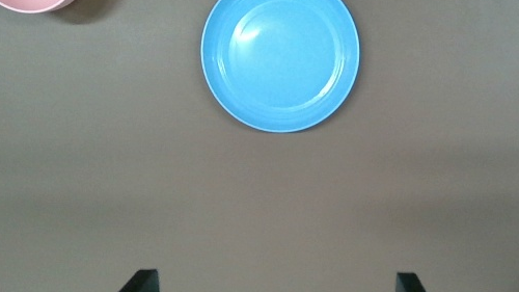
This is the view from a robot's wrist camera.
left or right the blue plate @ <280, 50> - left
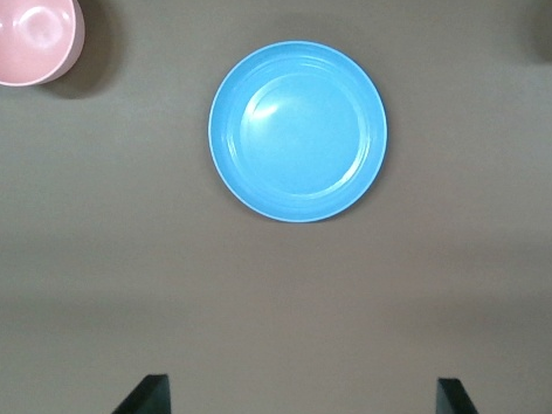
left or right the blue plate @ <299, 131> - left
